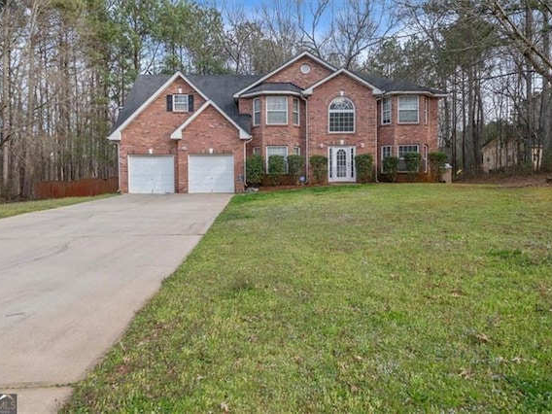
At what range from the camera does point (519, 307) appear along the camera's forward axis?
386 centimetres

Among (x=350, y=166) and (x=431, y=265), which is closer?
(x=431, y=265)

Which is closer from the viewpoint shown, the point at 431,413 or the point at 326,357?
the point at 431,413

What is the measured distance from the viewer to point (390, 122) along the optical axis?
22.8 m

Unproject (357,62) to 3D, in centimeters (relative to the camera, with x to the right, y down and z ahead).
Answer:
(680, -1212, 3406)

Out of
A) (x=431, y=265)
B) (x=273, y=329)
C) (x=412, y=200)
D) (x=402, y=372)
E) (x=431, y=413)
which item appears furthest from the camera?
(x=412, y=200)

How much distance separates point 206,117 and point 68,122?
15620 millimetres

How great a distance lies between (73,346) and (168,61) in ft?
104

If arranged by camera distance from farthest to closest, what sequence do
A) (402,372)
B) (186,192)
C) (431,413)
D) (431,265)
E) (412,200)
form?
(186,192) → (412,200) → (431,265) → (402,372) → (431,413)

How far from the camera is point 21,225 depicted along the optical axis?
10.2 meters

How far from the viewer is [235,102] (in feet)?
78.6

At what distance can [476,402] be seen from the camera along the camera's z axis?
2429 millimetres

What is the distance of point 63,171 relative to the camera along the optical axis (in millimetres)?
32411

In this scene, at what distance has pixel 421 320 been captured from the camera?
363cm

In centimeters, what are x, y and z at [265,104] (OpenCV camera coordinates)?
(-56, -557, 2191)

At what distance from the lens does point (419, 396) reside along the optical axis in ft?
8.16

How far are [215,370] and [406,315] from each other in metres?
1.87

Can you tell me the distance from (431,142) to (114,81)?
23.8 m

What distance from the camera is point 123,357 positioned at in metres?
3.15

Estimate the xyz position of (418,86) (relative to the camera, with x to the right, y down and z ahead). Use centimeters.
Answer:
(791, -667, 2263)

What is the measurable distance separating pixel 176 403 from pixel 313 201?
11.4 meters

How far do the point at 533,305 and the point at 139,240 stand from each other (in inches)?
266

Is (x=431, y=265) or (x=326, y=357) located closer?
(x=326, y=357)
